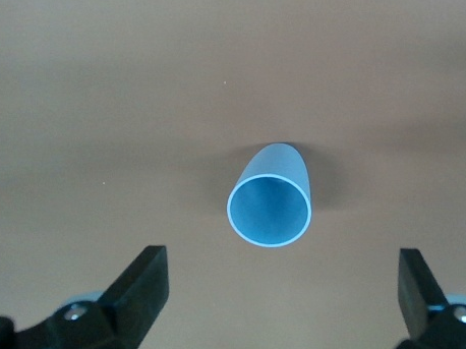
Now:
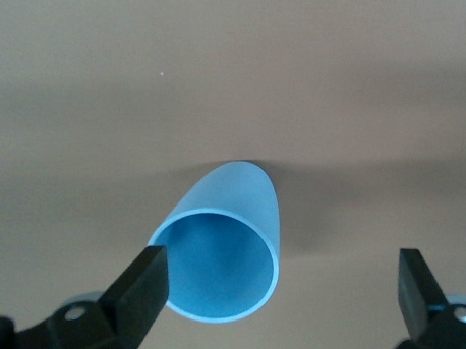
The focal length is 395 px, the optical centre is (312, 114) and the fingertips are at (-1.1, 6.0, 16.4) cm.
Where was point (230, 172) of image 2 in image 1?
[274, 151]
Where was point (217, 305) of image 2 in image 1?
[270, 236]
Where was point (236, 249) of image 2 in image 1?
[283, 201]
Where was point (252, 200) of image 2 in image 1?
[292, 169]
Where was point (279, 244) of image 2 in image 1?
[310, 199]
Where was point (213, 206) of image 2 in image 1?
[266, 172]
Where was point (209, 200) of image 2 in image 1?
[262, 170]
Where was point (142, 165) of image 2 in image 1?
[211, 146]
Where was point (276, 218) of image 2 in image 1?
[307, 182]
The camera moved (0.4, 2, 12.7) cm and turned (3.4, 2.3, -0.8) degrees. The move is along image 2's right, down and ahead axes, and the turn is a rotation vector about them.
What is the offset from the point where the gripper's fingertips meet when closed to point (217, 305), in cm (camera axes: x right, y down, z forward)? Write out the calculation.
Match in image 1: (270, 236)
Lens distortion: small
Corrected for the turn = (270, 236) rotated by (-3.4, -2.3, 0.8) degrees = (251, 262)
Parallax in y = 262 - 305 = -43 px
Pixels from centre = 262 - 114 = 148 px
Depth = (focal length × move down - pixels from centre × move ahead) / parallax = (395 × 2 - 148 × 12.7) / (-43) = (790 - 1879.6) / (-43) = -1089.6 / (-43) = 25.3 cm
Right of the camera ≈ -6.2 cm
Down from the camera ≈ 12.4 cm
From the fingertips = (right, down, depth) - fingertips = (-6.2, 12.4, 25.3) - (-1.1, 6.0, 16.4) = (-5.1, 6.4, 8.9) cm
Would closing now pinch that exact spot? no
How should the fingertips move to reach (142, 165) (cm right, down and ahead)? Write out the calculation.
Match in image 1: (211, 146)
Lens distortion: small
Corrected for the turn = (211, 146) rotated by (-3.4, -2.3, 0.8) degrees = (193, 169)
Parallax in x = 193 - 142 = 51 px
Pixels from centre = 193 - 312 = -119 px
Depth = (focal length × move right - pixels from centre × move ahead) / parallax = (395 × 0.4 - (-119) × 12.7) / 51 = (158 - (-1511.3)) / 51 = 1669.3 / 51 = 32.7 cm
Right of the camera = (x - centre x) × depth / focal length = (142 - 312) × 32.7 / 395 = -14.1 cm
Down from the camera = (y - centre y) × depth / focal length = (165 - 114) × 32.7 / 395 = 4.2 cm
From the fingertips = (right, down, depth) - fingertips = (-14.1, 4.2, 32.7) - (-1.1, 6.0, 16.4) = (-13.0, -1.8, 16.3) cm
Would closing now pinch that exact spot? no
